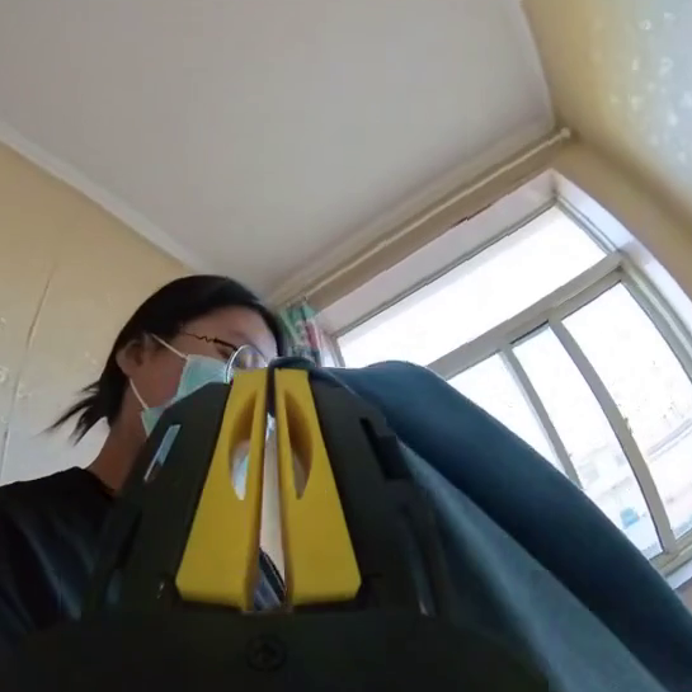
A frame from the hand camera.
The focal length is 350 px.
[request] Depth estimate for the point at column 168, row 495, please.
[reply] 0.065 meters.
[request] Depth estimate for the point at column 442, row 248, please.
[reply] 1.734 meters.
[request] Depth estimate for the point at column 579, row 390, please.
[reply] 1.325 meters.
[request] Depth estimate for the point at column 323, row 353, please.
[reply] 1.827 meters.
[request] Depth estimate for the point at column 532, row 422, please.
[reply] 1.361 meters.
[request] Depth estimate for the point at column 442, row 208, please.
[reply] 1.693 meters.
